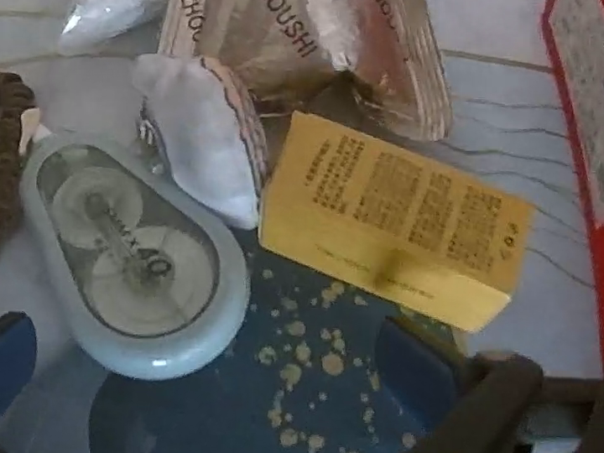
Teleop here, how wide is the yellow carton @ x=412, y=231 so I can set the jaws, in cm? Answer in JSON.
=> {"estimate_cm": 4.1}
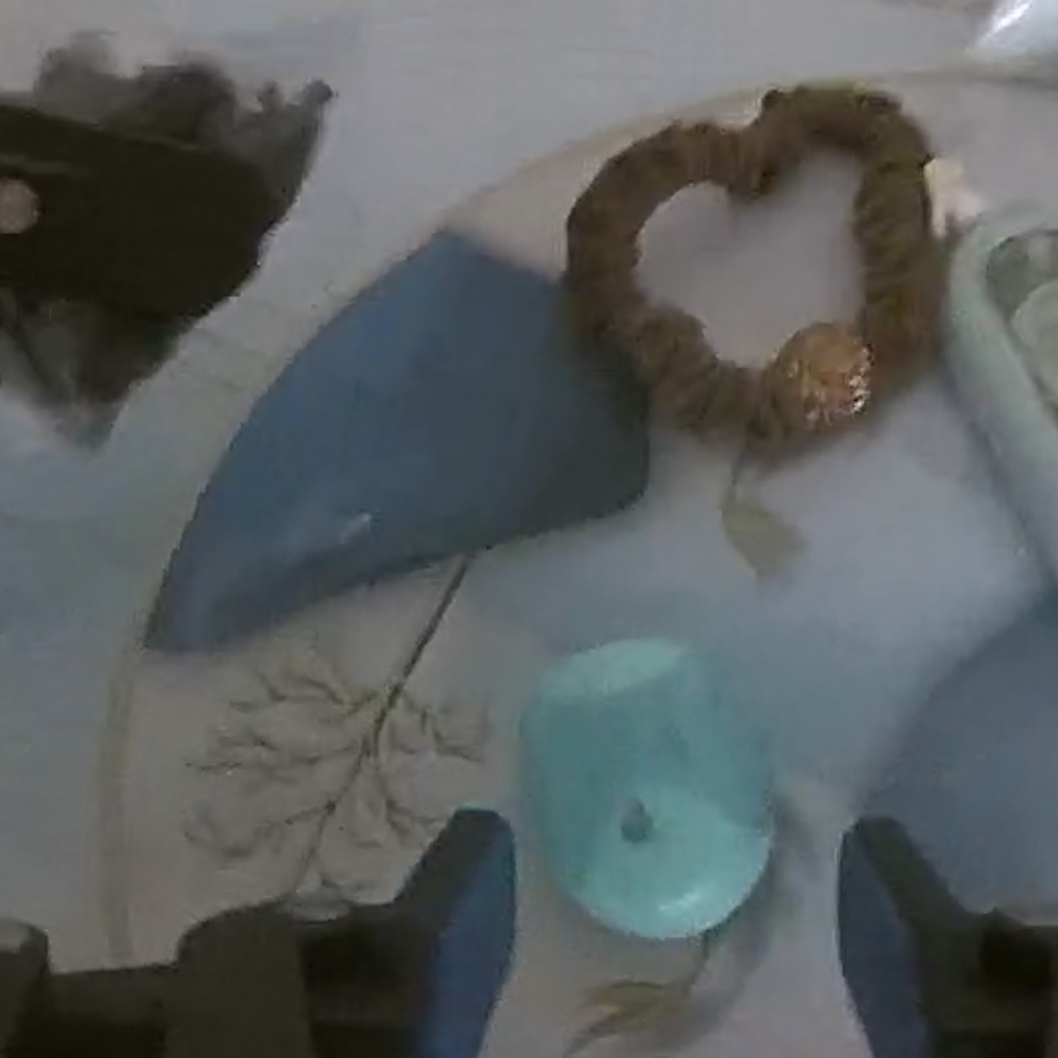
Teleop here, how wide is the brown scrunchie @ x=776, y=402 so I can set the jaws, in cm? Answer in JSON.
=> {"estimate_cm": 5.8}
